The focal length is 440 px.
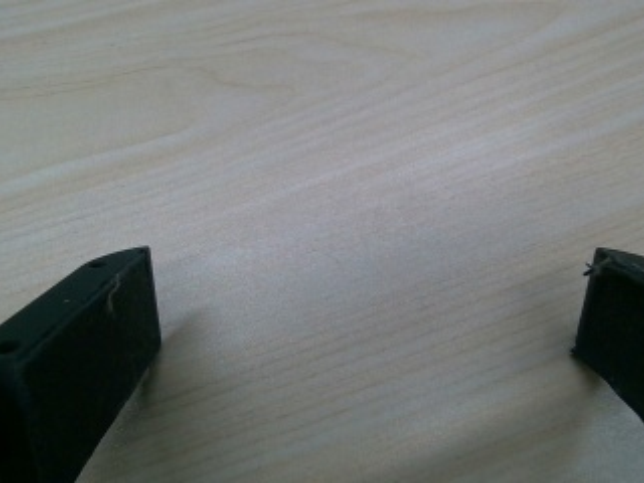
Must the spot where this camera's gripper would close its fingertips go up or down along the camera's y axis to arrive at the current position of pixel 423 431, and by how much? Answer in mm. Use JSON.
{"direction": "down", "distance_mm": 34}

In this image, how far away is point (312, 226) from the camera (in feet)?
0.377

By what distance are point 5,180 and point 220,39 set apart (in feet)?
0.253

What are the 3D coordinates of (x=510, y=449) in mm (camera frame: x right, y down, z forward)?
(40, 45, 92)

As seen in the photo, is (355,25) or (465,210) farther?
(355,25)

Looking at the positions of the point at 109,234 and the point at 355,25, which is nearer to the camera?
the point at 109,234

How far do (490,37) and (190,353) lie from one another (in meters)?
0.131

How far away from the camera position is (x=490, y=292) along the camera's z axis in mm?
106

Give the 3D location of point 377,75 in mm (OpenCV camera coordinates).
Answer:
(17, -51, 134)

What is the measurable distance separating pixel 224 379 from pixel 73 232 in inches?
2.28

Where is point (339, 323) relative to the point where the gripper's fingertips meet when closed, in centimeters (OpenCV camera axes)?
(-0.7, 1.2, -0.9)

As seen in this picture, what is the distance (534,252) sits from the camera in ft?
0.361

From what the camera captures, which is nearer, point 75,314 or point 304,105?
point 75,314

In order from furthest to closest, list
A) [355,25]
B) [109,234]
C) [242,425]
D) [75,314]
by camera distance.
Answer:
[355,25] > [109,234] > [242,425] > [75,314]

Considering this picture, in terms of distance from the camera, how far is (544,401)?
0.096 metres

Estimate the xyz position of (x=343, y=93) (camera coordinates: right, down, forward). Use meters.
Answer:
(0.006, -0.045, 0.132)

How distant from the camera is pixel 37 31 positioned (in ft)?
0.487

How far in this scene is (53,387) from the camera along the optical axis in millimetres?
60

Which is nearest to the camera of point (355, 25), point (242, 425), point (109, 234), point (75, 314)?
point (75, 314)

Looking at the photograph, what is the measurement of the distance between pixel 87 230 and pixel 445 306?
0.095m

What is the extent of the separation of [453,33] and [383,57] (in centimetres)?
2.6

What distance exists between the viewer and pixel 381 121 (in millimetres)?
127

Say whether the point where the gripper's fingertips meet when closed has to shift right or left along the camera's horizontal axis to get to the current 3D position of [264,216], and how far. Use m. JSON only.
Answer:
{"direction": "left", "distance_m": 0.026}

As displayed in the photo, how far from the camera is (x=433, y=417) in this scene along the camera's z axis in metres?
0.095

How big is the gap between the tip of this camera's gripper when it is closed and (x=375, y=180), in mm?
25

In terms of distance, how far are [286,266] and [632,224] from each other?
0.090 metres

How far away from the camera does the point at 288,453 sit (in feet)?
0.306
